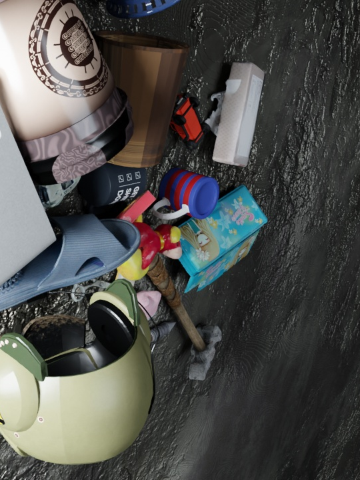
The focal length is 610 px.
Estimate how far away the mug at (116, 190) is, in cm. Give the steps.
Opposite edges: (79, 195), (147, 171)
Real size across the view ≈ 10.9 cm
Apparent size = √((147 − 79)² + (195 − 171)²) = 72 px
Depth = focal length × real size / apparent size = 610 × 10.9 / 72 = 92.3 cm
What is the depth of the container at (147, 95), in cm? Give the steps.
Opposite edges: (141, 34), (141, 168)
Real size across the view ≈ 19.0 cm
Apparent size = 168 − 34 = 134 px
Depth = focal length × real size / apparent size = 610 × 19.0 / 134 = 86.5 cm
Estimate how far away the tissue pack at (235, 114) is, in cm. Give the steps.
Opposite edges: (248, 62), (228, 164)
Real size across the view ≈ 19.0 cm
Apparent size = √((248 − 228)² + (164 − 62)²) = 104 px
Depth = focal length × real size / apparent size = 610 × 19.0 / 104 = 111.4 cm
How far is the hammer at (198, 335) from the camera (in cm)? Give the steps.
Opposite edges: (156, 255), (205, 378)
Real size across the view ≈ 25.5 cm
Apparent size = √((205 − 156)² + (378 − 255)²) = 132 px
Depth = focal length × real size / apparent size = 610 × 25.5 / 132 = 117.8 cm
